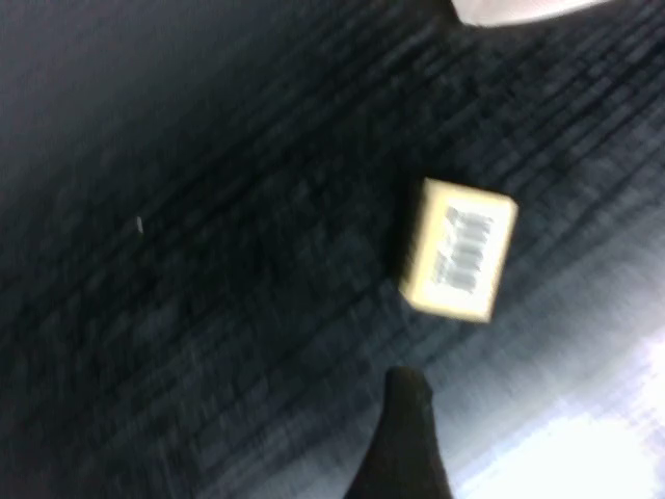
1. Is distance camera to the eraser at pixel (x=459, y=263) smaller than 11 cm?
no
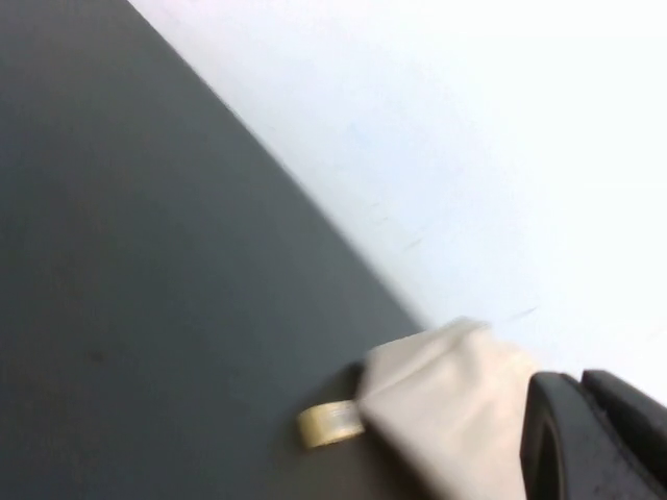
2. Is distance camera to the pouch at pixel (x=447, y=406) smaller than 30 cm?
no
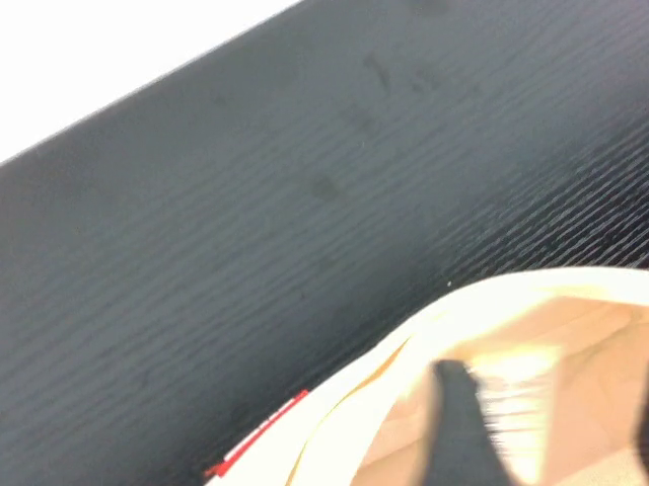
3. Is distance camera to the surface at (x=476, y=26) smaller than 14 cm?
no
